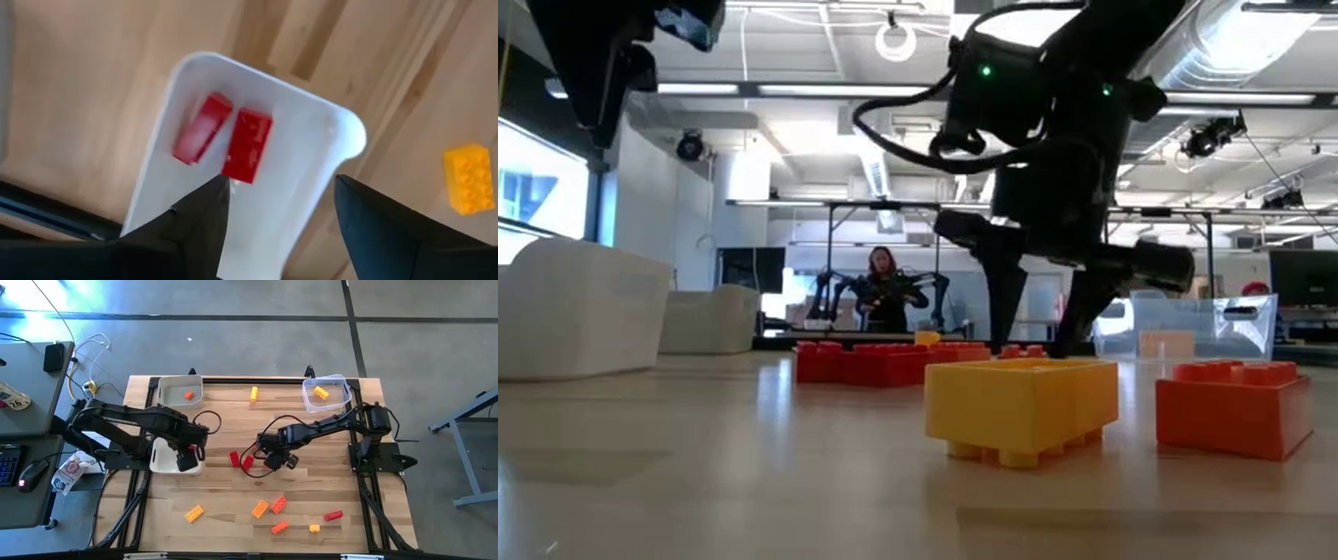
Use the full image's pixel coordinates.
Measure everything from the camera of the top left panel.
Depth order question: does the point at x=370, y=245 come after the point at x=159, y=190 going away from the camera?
No
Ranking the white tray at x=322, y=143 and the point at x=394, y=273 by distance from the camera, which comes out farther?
The white tray at x=322, y=143
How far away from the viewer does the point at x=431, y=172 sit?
Roughly 11.0 inches
